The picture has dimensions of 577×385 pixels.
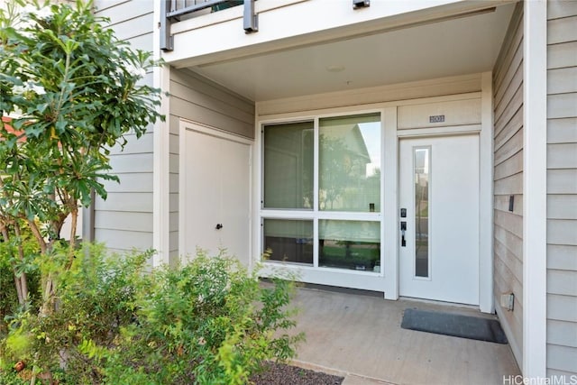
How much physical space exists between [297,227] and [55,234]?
8.93 feet

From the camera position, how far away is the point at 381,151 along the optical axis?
384cm

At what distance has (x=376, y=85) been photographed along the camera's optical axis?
12.4 feet

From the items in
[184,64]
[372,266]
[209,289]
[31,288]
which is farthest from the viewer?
[372,266]

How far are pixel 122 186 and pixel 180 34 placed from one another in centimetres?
167

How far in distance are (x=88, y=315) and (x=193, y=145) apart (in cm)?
207

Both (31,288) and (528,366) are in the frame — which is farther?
(31,288)

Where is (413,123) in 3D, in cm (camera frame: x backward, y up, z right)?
(-370, 82, 147)

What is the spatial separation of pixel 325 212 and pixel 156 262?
211 centimetres

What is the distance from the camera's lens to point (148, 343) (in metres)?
1.55

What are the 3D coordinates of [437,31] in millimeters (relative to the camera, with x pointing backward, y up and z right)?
(-2516, 1287, 1190)

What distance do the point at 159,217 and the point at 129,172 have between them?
65cm

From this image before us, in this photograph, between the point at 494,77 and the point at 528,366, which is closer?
the point at 528,366

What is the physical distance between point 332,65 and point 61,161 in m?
2.52

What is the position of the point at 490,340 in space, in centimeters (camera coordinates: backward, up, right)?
(-272, -127, 174)

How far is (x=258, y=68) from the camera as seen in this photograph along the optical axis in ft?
10.9

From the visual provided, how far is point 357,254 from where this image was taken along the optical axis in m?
4.02

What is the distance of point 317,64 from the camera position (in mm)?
3201

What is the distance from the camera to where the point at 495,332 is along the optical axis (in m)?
2.87

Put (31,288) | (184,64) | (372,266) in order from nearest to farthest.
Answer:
(31,288) → (184,64) → (372,266)

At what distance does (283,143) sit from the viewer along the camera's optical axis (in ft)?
14.7

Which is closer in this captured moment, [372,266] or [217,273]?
[217,273]

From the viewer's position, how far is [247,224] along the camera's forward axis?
439 cm
